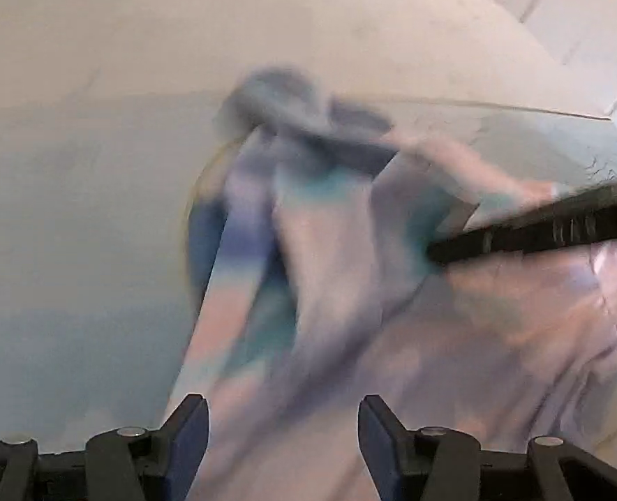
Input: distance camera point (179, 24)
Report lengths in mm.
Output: 369 mm
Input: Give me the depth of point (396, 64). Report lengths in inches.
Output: 17.0 in
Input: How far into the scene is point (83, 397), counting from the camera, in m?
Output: 0.193 m
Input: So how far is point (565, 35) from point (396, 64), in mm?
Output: 2079 mm
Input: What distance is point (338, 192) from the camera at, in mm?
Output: 304 mm
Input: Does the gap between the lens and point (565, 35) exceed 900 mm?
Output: yes
